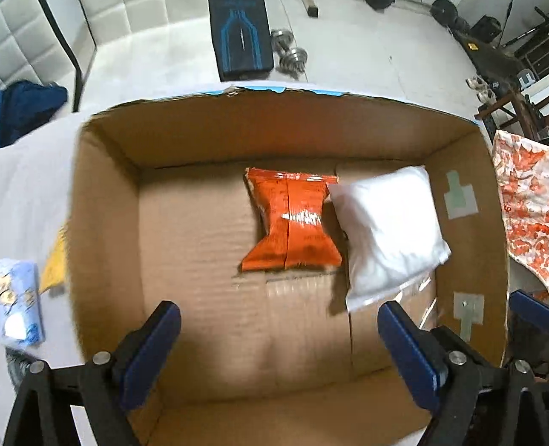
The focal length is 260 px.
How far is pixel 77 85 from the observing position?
552mm

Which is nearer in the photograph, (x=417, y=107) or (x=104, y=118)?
(x=104, y=118)

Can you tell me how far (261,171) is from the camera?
0.236m

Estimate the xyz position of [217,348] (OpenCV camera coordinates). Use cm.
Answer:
(-5.4, 11.7, 22.2)

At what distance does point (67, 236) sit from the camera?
12.0 centimetres

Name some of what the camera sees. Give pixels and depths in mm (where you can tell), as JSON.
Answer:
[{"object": "open cardboard box", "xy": [106, 238], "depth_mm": 166}, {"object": "yellow packet", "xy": [56, 262], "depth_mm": 182}, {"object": "orange-patterned cloth", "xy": [547, 229]}, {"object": "light blue packet", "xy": [18, 308]}, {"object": "orange snack bag", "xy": [289, 227], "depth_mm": 209}, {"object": "white bag", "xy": [385, 234], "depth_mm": 202}]

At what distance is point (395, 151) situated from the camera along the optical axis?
25.1cm

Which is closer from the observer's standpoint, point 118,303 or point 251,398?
point 118,303

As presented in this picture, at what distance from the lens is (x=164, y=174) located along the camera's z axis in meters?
0.237

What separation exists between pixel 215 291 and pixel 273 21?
153.4 centimetres

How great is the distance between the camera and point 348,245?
0.236 meters

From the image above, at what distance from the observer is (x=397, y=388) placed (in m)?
0.195

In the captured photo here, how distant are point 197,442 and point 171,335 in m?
0.132

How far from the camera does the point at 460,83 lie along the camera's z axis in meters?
1.356

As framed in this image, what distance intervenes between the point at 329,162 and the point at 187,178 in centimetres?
14.4

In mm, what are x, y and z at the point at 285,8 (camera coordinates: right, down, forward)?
(68, -1315, 1209)

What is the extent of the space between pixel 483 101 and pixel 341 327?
2.115 metres

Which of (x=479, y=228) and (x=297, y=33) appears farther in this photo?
(x=297, y=33)
